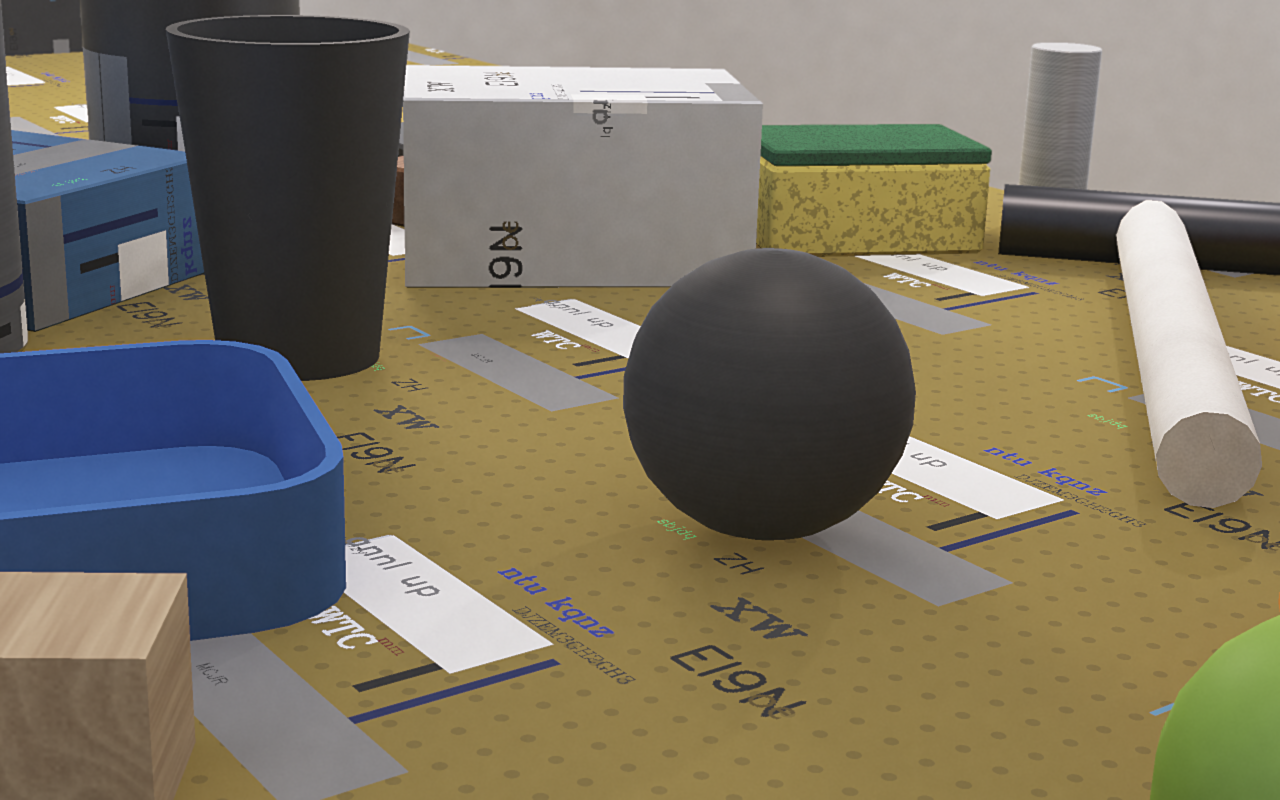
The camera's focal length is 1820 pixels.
What's the camera depth reading for the sponge at [872, 190]?
Answer:
Approx. 680 mm
Compute the depth of the hammer at [1166, 312] in camera coordinates.
Answer:
Approx. 531 mm
What distance is there between the box at [575, 175] and the hammer at [1166, 312]?
Answer:
Approx. 203 mm
Estimate the distance from the camera to the cup at [293, 178].
Answer:
Approx. 499 mm
What distance is the spot at [763, 316] from the camera at?
Answer:
Approx. 387 mm
depth from camera for the spot at [771, 236]
Answer:
Approx. 679 mm
Which is nearer in depth, the spot at [741, 72] or the box at [575, 175]?
Answer:
The box at [575, 175]
